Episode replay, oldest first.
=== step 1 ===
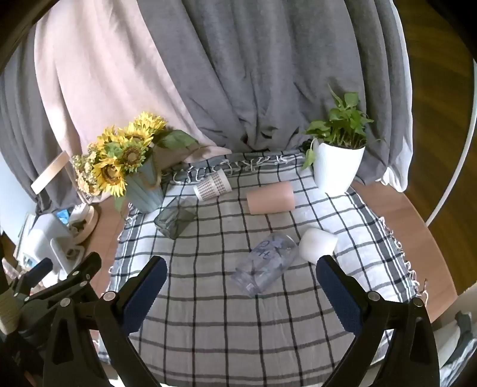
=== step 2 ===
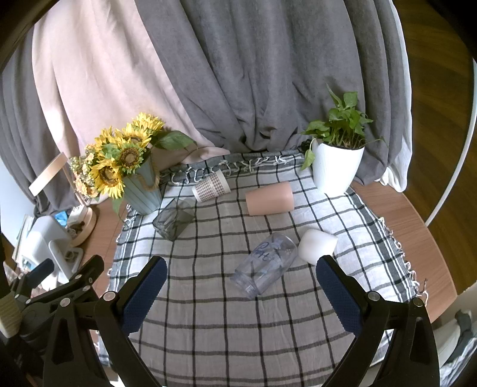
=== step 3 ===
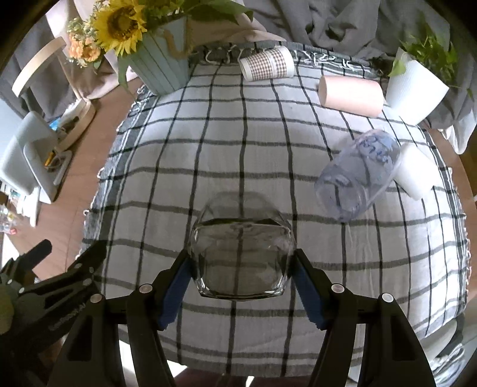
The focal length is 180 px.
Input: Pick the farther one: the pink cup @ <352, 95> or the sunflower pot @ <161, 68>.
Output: sunflower pot
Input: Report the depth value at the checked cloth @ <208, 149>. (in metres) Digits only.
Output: 0.242
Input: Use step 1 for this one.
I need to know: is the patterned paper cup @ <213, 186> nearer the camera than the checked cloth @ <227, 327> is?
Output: nope
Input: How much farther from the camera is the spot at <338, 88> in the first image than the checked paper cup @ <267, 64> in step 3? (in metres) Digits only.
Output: 0.100
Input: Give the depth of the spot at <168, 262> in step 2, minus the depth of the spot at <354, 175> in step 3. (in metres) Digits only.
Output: 0.232
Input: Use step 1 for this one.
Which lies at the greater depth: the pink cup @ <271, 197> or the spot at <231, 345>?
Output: pink cup @ <271, 197>
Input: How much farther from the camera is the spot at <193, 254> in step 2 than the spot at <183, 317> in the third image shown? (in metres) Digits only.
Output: 0.225
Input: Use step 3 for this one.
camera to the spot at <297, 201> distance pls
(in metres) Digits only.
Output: 0.205
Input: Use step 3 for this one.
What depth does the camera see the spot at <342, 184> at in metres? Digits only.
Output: 0.152
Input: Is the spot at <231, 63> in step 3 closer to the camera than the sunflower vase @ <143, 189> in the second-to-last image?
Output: yep
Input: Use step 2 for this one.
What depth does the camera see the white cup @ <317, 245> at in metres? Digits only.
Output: 0.303
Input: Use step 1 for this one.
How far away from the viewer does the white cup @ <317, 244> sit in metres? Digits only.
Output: 0.305
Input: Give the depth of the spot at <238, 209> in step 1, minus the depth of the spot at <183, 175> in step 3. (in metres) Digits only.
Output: 0.241
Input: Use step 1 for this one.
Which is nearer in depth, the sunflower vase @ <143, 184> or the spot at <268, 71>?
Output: spot at <268, 71>
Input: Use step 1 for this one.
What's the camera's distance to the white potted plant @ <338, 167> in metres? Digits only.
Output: 0.387
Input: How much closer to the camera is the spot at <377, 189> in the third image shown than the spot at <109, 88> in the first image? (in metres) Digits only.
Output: 0.209
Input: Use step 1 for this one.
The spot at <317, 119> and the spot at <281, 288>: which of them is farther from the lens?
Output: spot at <317, 119>
